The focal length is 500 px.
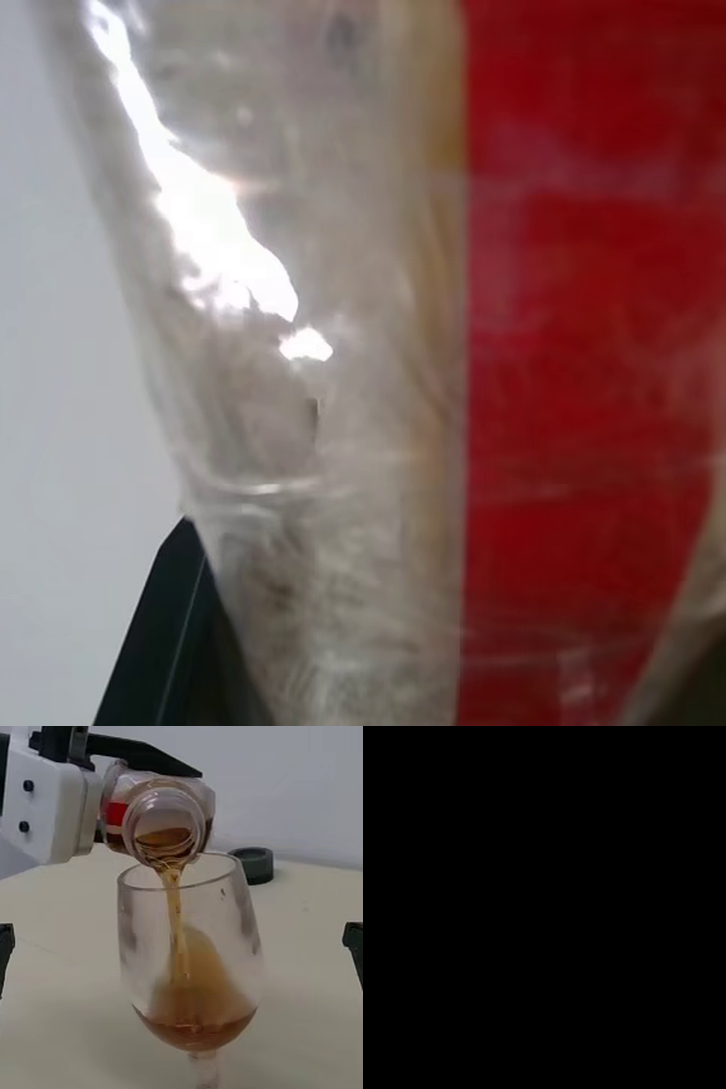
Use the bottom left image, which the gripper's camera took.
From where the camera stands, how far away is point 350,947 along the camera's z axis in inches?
4.12

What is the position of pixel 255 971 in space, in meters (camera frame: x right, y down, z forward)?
(0.036, 0.032, 0.253)

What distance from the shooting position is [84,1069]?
1.214ft

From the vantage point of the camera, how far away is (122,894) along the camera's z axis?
0.231 meters

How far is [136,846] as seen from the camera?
23.4 cm

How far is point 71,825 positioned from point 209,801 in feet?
0.225

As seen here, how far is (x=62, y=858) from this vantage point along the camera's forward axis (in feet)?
0.771

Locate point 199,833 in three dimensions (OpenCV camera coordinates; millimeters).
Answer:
(8, -35, 235)

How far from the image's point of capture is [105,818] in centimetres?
24.3

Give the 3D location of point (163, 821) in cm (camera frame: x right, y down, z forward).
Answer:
(-0.9, -4.0, 23.0)

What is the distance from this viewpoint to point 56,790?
22.1 cm

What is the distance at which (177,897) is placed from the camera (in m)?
0.221

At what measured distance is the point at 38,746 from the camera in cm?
23.9
